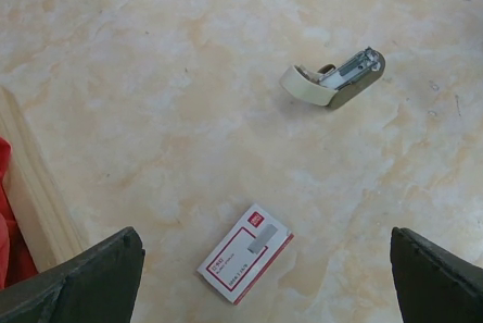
tool tip to the red-and-white box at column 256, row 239 along axis (cm): 9.4
the small cream stapler at column 329, row 87 distance along gripper axis (cm): 19.3
hand lateral shift for the small cream stapler at column 329, row 87 (cm; positive means right): +4.9
the red-and-white box offset left or right of the gripper (cm; positive means right): -0.7
